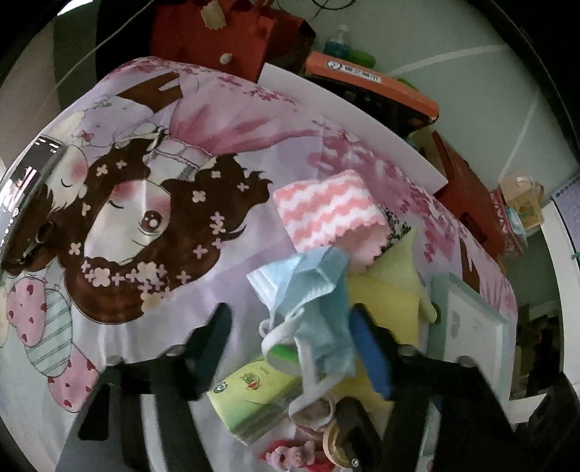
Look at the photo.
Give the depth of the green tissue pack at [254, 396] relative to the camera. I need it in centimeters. 10.1 cm.
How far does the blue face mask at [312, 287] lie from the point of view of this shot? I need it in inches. 3.8 in.
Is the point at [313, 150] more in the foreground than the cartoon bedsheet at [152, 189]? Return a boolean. False
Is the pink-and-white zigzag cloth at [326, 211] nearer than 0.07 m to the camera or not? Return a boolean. False
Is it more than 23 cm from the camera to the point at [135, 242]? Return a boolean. False
